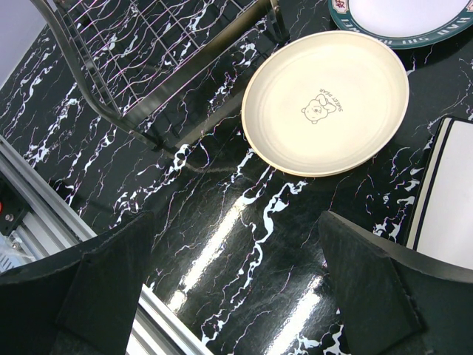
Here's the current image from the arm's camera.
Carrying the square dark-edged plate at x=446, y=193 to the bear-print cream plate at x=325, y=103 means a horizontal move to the left in the frame.
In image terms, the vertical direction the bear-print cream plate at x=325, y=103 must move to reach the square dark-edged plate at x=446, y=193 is down.
